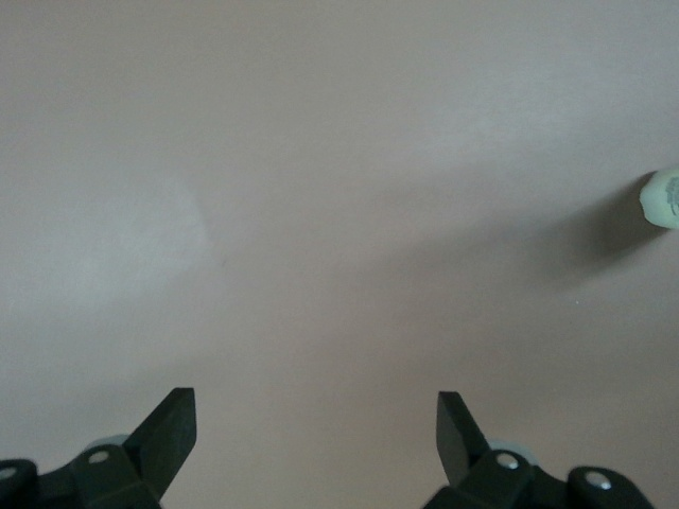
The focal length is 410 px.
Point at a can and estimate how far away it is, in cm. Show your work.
Position in the image: (662, 199)
Edges: (658, 171), (658, 226)
Span in the image = 226 - 171 = 55 px
Real span ≈ 6.3 cm
Distance from the camera = focal length × real span / span in the image = 410 × 6.3 / 55 = 47.0 cm
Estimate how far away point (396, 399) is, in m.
0.490
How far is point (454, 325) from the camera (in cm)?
48.4
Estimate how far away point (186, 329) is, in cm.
46.2
